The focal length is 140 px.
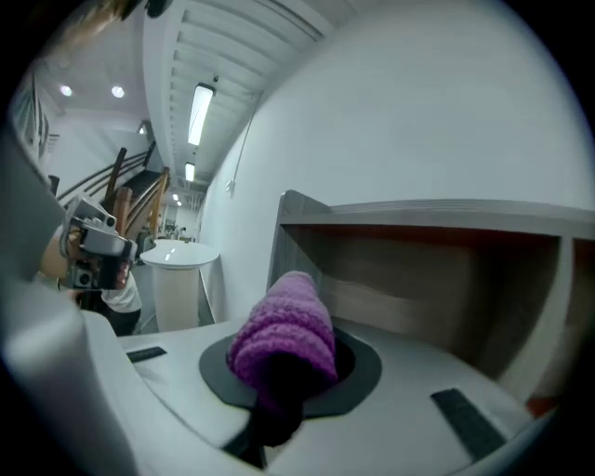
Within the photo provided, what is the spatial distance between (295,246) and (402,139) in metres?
0.28

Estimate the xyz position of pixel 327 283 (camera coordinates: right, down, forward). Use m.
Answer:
(0.058, 0.090, 0.258)

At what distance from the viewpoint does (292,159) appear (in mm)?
450

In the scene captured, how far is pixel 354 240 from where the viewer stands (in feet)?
0.75

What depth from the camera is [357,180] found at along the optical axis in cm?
25.9

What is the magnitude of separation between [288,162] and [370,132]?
29.4cm

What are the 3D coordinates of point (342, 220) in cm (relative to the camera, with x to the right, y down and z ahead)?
(4.2, -1.4, 12.7)

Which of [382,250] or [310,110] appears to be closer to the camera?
[382,250]

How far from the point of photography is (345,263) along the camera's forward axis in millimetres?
236

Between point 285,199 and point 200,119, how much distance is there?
6.390 ft

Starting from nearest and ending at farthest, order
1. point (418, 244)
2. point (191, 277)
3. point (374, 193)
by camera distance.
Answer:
1. point (418, 244)
2. point (374, 193)
3. point (191, 277)

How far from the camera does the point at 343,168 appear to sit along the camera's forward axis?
287 millimetres

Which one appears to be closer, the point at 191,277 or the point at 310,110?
the point at 310,110

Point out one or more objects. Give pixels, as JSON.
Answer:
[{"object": "cloth", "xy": [284, 335]}]

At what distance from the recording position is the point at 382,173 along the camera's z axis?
0.723 ft

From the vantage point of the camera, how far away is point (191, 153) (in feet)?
7.51

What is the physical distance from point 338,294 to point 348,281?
3.2 cm

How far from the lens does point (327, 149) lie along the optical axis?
331mm
